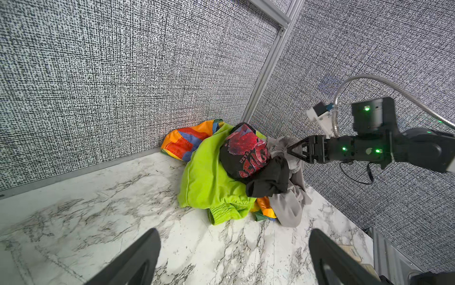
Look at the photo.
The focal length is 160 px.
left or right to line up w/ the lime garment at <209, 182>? Left
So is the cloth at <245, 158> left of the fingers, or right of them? Right
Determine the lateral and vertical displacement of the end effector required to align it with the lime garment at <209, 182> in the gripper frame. Left: 5.6cm, then down: 17.8cm
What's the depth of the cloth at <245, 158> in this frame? 41.0cm
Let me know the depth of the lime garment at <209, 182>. 41.1cm
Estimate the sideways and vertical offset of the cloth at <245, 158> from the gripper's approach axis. Right: 3.9cm, then down: 12.4cm
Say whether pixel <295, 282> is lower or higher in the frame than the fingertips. Lower
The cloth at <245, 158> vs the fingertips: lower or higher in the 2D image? Higher
